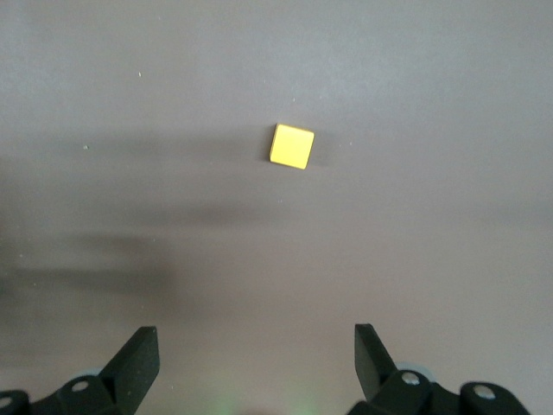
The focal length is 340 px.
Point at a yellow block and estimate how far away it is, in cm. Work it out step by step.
Pixel: (292, 142)
Edge pixels: (273, 142), (309, 151)
Size in the image = sqrt((309 - 273)^2 + (151 - 142)^2) = 37 px
True size: about 5.0 cm
Distance = focal length * true size / size in the image = 340 * 5.0 / 37 = 45.9 cm
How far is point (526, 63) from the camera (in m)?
0.47
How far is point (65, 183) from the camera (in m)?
0.51
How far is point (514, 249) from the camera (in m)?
0.55
